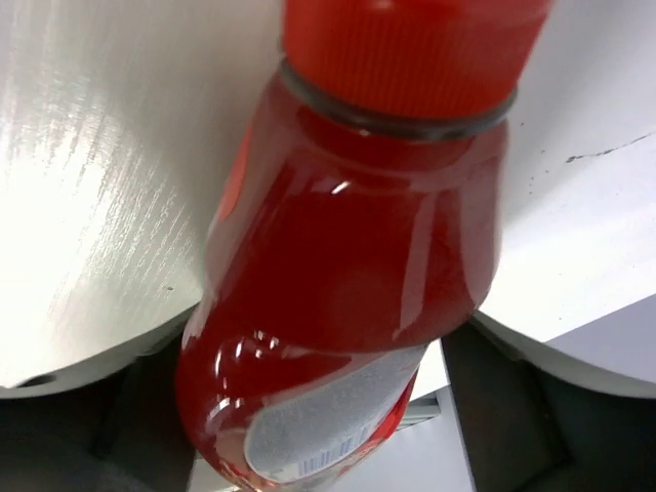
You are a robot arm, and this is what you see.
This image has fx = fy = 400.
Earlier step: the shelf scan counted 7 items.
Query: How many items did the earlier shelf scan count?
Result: The earlier shelf scan counted 7 items.
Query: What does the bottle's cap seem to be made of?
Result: The cap seems to be made of plastic.
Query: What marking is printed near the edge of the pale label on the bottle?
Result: a barcode
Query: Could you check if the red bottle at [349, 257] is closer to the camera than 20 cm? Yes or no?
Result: Yes
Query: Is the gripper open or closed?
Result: Open
